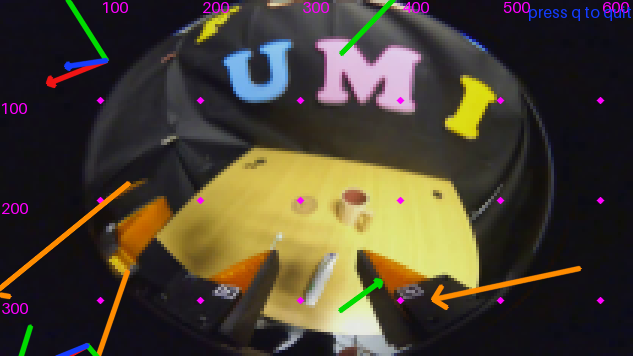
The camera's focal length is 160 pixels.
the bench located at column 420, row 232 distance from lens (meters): 0.40
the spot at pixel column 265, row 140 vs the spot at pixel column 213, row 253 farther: spot at pixel column 265, row 140
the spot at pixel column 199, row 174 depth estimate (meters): 0.82
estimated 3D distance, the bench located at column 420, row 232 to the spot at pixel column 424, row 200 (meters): 0.19
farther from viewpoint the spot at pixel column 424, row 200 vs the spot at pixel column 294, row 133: spot at pixel column 294, row 133
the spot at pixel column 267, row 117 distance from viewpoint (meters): 0.65
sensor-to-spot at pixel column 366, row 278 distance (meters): 0.10
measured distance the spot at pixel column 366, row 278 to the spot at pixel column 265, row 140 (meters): 0.82
